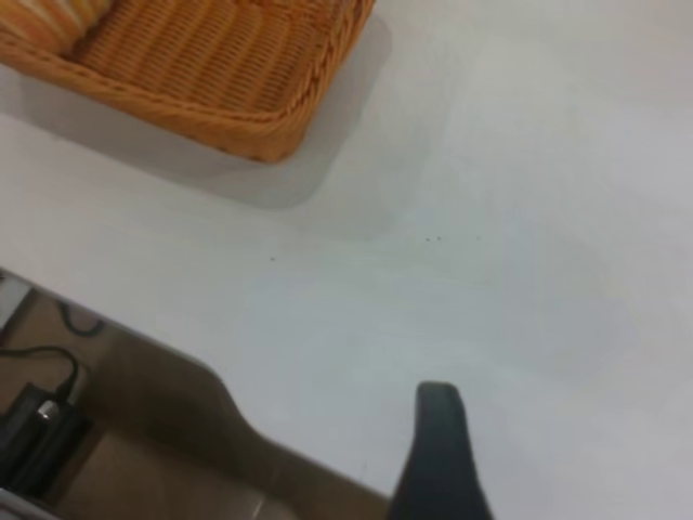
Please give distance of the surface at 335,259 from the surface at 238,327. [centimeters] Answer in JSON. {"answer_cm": 8.1}
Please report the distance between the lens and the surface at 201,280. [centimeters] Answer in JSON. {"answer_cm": 44.9}
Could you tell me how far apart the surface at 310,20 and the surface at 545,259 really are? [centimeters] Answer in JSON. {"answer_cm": 26.4}
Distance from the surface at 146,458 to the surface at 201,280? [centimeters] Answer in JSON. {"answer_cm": 86.2}
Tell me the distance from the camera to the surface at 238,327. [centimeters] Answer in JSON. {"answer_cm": 43.6}
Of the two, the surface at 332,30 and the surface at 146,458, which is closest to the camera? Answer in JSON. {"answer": "surface at 332,30"}
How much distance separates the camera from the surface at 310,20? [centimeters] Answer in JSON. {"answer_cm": 53.0}
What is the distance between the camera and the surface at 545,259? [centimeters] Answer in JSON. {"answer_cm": 46.1}
